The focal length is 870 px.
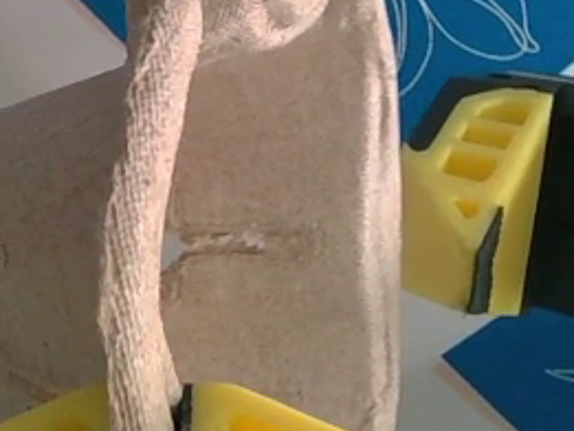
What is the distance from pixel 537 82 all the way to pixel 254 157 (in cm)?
11.6

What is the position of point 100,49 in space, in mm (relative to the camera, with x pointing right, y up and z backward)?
(-171, 152, -772)

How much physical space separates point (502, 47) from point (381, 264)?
0.54 m

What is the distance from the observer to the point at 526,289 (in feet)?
0.81

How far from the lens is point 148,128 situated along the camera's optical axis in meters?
0.07

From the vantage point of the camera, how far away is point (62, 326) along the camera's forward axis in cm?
9.1

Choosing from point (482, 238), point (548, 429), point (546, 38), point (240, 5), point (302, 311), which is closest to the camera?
point (240, 5)

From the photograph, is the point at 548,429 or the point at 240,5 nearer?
the point at 240,5

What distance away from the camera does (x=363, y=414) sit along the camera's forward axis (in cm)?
16.4

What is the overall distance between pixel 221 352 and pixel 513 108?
101 mm

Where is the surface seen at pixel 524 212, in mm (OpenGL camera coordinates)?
(53, 1, -210)

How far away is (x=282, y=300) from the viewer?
0.16m

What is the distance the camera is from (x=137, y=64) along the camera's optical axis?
7.7 centimetres

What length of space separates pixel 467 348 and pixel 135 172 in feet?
2.49

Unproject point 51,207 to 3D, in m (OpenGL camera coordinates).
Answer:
(-0.024, 0.001, -0.088)

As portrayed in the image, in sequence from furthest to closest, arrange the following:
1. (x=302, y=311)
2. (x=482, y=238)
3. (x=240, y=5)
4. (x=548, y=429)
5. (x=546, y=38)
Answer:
(x=548, y=429), (x=546, y=38), (x=482, y=238), (x=302, y=311), (x=240, y=5)

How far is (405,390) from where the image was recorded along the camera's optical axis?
84.1cm

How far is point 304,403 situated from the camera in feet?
0.54

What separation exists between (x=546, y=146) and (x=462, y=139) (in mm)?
40

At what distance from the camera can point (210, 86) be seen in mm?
144

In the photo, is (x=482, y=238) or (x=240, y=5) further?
(x=482, y=238)

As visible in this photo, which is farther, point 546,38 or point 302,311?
point 546,38

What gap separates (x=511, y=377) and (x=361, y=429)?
0.67 metres
